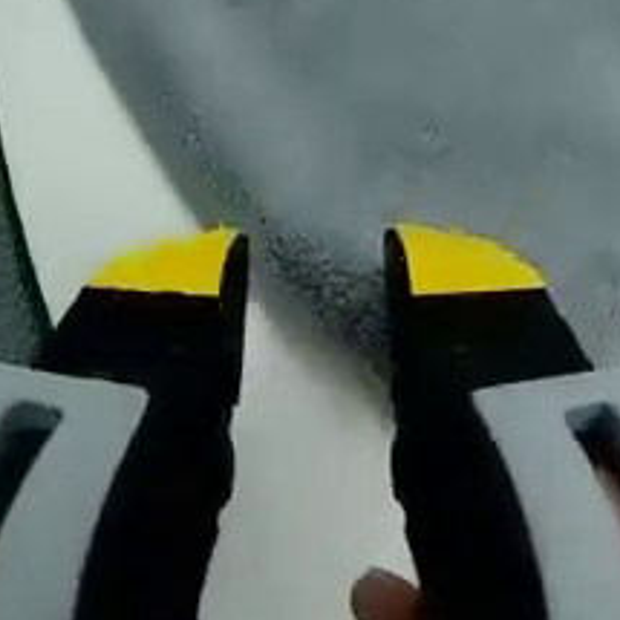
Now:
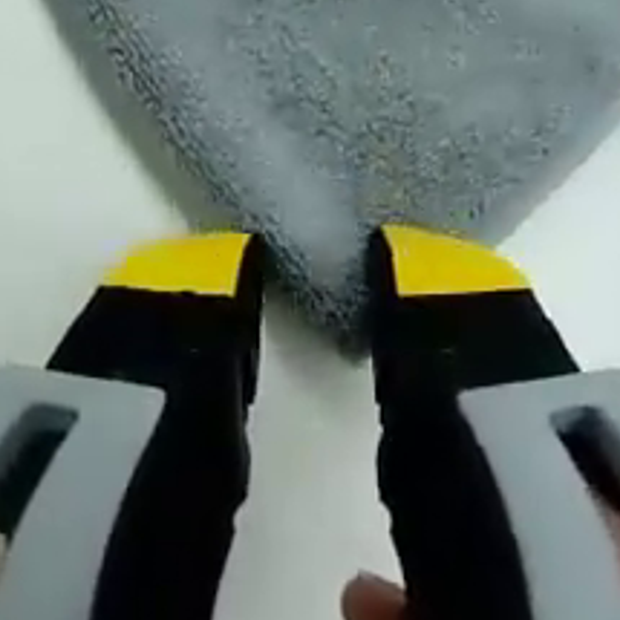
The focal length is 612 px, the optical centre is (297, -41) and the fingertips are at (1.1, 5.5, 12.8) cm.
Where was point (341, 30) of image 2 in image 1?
[452, 193]
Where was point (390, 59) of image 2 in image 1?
[497, 213]
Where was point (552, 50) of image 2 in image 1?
out of view
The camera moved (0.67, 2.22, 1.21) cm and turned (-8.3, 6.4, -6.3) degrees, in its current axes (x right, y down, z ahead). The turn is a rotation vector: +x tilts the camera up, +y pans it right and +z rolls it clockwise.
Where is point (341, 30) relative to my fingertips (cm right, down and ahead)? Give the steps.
Same point in image 1: (452, 193)
Lens distortion: too large to triangulate
Depth ~ 15.0 cm
Right of the camera = (x - centre x) * depth / focal length = (341 - 297) * 15.0 / 612 = 1.1 cm
Down from the camera = (y - centre y) * depth / focal length = (30 - (-41)) * 15.0 / 612 = 1.7 cm
Offset = (right, down, depth) - fingertips = (1.1, 1.7, 15.0) - (1.1, 5.5, 12.8) = (0.0, -3.8, 2.2) cm
If I closed now, would that point be between the fingertips? no
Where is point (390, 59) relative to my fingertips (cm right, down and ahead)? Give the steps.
Same point in image 1: (497, 213)
Lens distortion: too large to triangulate
Depth ~ 14.7 cm
Right of the camera = (x - centre x) * depth / focal length = (390 - 297) * 14.7 / 612 = 2.2 cm
Down from the camera = (y - centre y) * depth / focal length = (59 - (-41)) * 14.7 / 612 = 2.4 cm
Offset = (right, down, depth) - fingertips = (2.2, 2.4, 14.7) - (1.1, 5.5, 12.8) = (1.1, -3.1, 1.9) cm
If I closed now, would that point be between the fingertips? no
